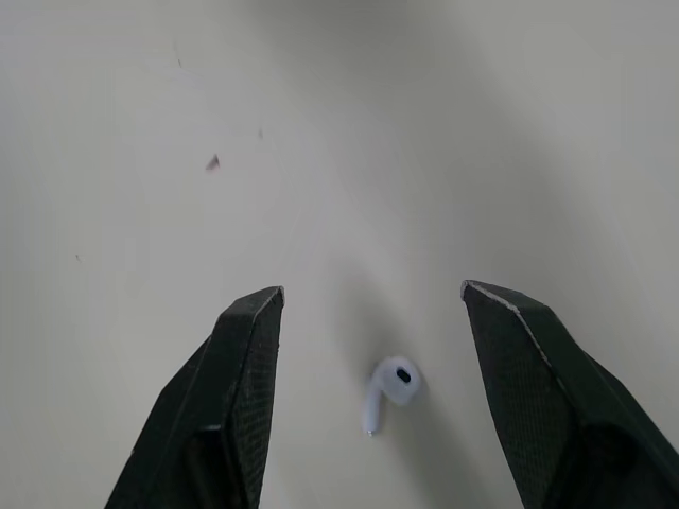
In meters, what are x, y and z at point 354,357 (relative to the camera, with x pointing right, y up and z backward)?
(0.005, -0.036, -0.149)

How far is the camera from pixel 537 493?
68 millimetres

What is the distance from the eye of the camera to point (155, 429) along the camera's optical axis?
2.39 inches

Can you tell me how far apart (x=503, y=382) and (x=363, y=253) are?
0.083 m

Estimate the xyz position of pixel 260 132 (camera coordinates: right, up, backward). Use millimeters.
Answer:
(-33, 51, -168)

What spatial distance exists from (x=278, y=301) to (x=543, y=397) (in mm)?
63

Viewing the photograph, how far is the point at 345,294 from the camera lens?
153 mm

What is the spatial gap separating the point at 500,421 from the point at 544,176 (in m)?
0.101

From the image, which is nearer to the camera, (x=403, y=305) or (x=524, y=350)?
(x=524, y=350)

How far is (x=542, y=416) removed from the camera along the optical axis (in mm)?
65

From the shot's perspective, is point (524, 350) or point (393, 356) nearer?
point (524, 350)

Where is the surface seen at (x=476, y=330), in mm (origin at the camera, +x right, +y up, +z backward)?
(32, -17, -96)

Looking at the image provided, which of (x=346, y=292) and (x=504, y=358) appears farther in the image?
(x=346, y=292)

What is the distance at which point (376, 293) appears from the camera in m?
0.152

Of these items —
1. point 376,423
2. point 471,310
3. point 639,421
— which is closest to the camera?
point 639,421

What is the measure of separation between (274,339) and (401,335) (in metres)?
0.069

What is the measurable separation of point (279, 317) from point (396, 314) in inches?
2.37

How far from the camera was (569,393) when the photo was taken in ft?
0.200

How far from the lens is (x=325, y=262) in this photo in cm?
15.6

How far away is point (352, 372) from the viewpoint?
0.148 meters

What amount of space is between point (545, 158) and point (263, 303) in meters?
0.122

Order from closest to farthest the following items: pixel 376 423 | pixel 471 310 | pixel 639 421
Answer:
1. pixel 639 421
2. pixel 471 310
3. pixel 376 423

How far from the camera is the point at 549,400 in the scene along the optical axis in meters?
0.064
